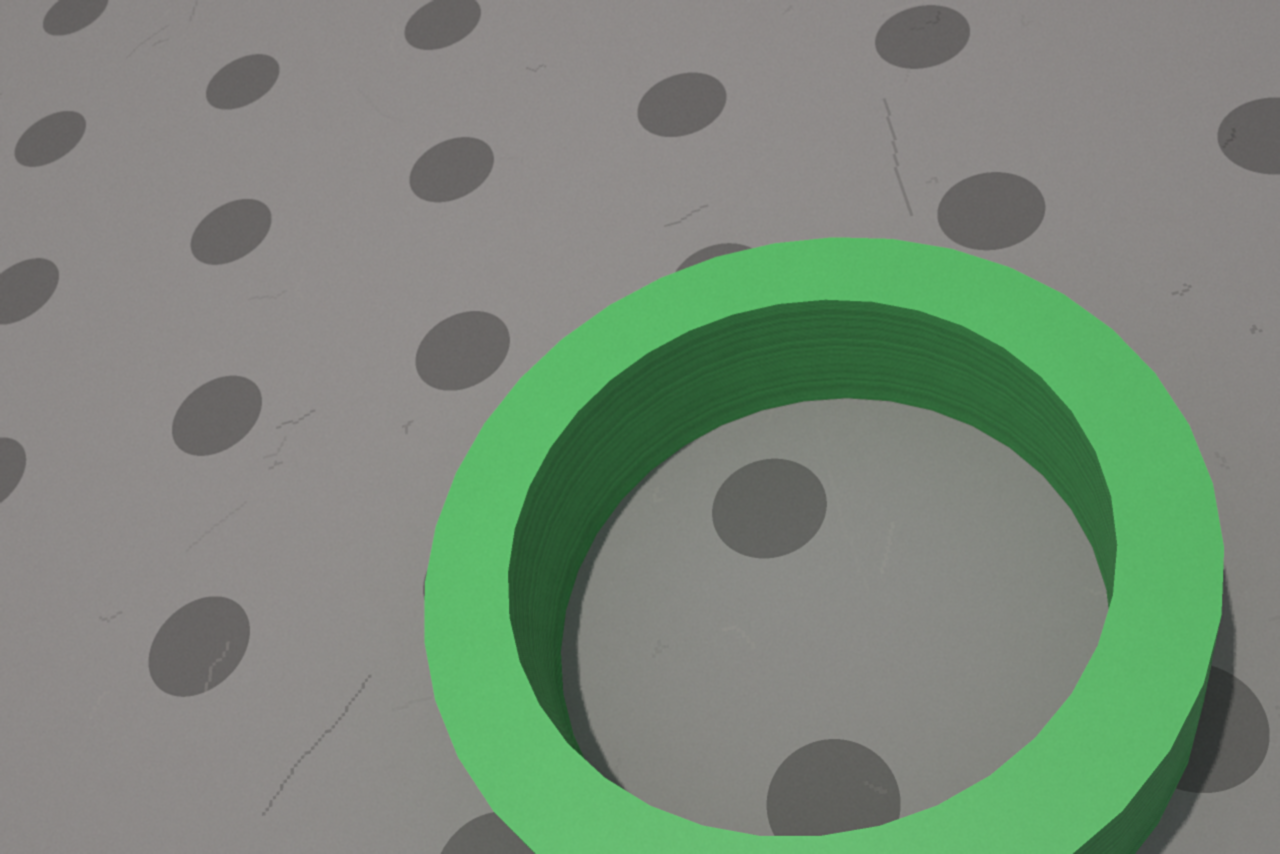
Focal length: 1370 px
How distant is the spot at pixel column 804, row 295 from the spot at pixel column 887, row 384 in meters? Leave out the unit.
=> 0.022
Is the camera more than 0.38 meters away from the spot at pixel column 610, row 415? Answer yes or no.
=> no
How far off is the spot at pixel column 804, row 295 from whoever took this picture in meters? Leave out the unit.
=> 0.194
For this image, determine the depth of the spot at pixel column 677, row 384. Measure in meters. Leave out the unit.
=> 0.203
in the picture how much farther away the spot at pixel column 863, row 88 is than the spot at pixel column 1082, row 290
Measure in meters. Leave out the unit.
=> 0.037
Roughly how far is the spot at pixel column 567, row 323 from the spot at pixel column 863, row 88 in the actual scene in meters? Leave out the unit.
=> 0.070
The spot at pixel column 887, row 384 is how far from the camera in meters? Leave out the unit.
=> 0.206
